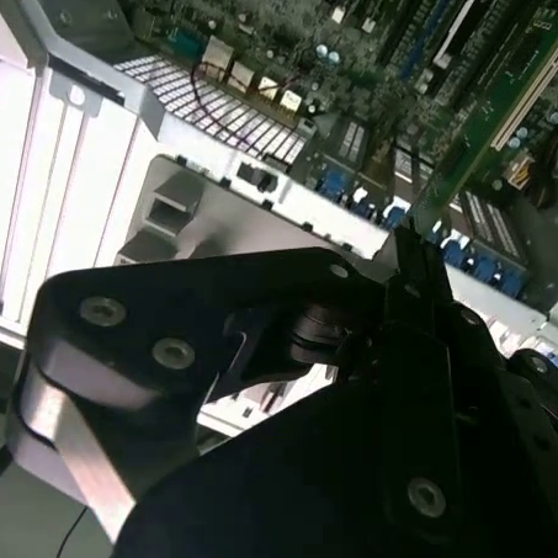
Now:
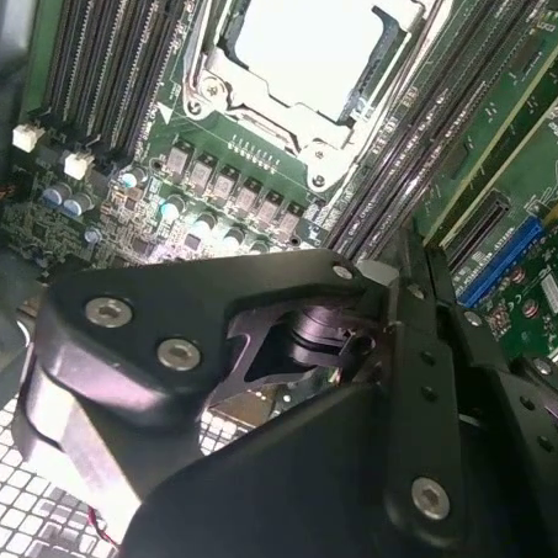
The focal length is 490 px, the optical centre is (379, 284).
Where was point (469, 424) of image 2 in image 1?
on the gripper
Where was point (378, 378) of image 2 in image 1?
on the gripper
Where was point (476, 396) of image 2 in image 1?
on the gripper
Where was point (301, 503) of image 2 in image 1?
on the gripper
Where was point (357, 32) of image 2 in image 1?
out of view
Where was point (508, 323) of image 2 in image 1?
out of view
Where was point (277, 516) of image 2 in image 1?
on the gripper
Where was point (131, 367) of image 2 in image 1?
on the gripper
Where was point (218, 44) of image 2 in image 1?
out of view
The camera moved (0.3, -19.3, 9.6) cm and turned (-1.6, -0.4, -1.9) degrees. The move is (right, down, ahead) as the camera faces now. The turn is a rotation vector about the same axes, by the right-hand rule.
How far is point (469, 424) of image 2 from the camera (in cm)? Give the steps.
In image 1: it moves with the camera, so can't triangulate
Depth ≈ 9.7 cm
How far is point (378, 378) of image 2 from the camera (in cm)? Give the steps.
In image 1: it moves with the camera, so can't triangulate
Depth ≈ 9.4 cm
